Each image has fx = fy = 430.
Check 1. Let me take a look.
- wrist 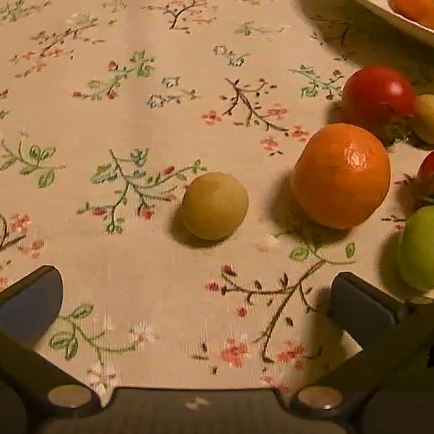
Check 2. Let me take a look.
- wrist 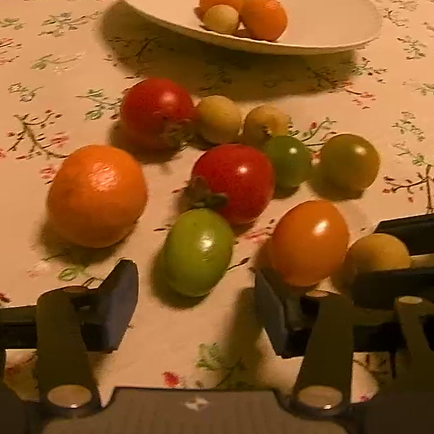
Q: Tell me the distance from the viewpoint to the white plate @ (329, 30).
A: Depth: 317 millimetres.
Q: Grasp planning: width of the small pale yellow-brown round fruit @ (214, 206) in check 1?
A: It's about 25 millimetres across.
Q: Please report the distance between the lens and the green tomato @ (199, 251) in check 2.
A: It's 155 millimetres away.
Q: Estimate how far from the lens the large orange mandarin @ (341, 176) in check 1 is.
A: Roughly 148 millimetres.
